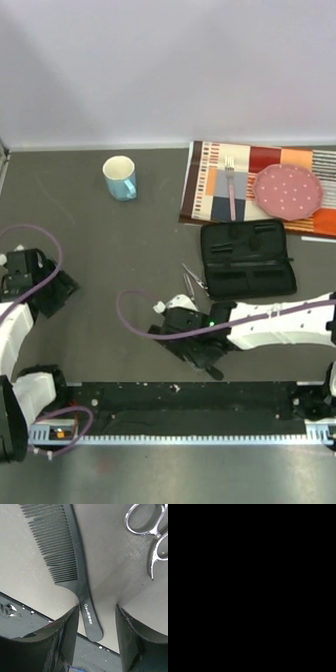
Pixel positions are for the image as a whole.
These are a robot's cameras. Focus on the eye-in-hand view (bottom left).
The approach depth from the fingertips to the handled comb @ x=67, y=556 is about 1.7 cm.
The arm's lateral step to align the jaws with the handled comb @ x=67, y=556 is 2.5 cm to the left.
